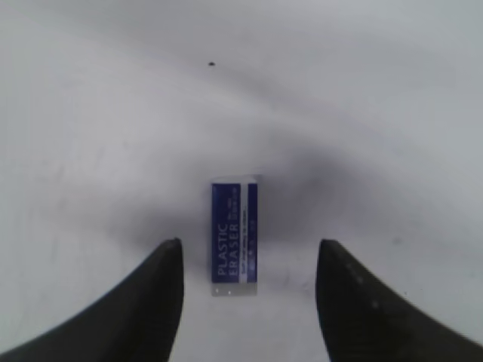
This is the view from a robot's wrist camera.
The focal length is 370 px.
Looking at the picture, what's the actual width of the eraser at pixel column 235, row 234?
19 mm.
